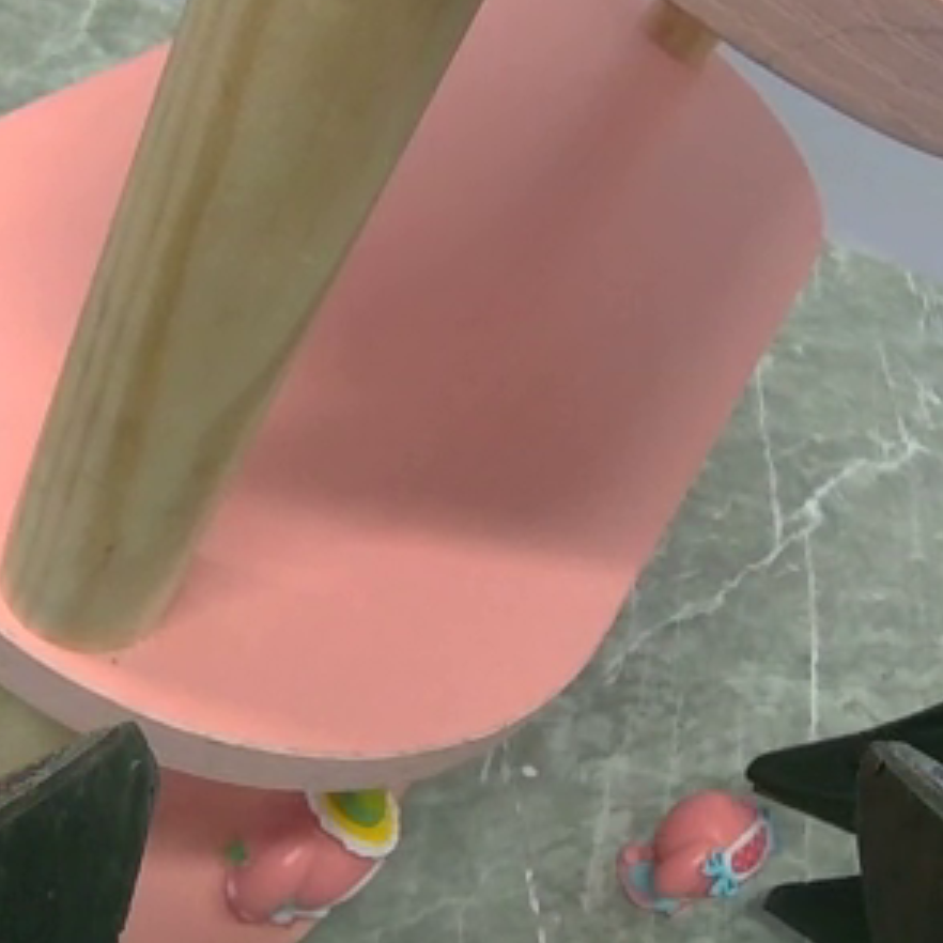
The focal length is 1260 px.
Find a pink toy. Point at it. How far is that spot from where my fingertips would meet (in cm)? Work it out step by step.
Where the fingertips would meet: pixel (497, 761), depth ≈ 14.9 cm
Pink toy: pixel (713, 841), depth ≈ 46.2 cm
Ahead = object depth - fingertip depth = 46.2 - 14.9 = 31.3 cm
Right of the fingertips ≈ 6.7 cm
Down from the fingertips ≈ 6.7 cm
Distance = √(ahead² + right² + down²) = √(31.3² + 6.7² + 6.7²) = 32.7 cm
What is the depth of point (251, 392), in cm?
17.8
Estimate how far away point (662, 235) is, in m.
0.394
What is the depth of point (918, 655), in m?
0.683
